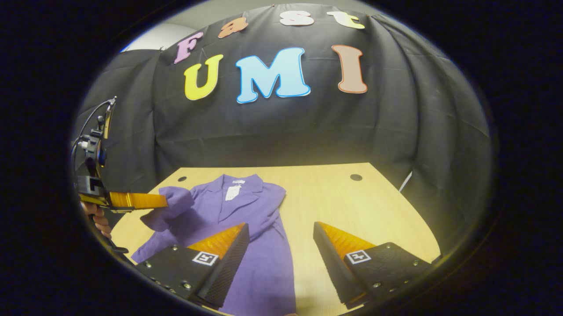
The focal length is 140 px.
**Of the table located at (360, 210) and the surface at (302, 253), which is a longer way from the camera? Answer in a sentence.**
Of the table located at (360, 210) and the surface at (302, 253), the more remote from the camera is the table located at (360, 210).

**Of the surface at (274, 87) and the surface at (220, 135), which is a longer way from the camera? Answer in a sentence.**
Of the surface at (274, 87) and the surface at (220, 135), the more remote from the camera is the surface at (220, 135).

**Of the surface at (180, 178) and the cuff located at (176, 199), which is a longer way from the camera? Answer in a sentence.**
Of the surface at (180, 178) and the cuff located at (176, 199), the more remote from the camera is the surface at (180, 178).

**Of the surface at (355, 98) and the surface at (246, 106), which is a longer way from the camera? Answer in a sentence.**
Of the surface at (355, 98) and the surface at (246, 106), the more remote from the camera is the surface at (246, 106).

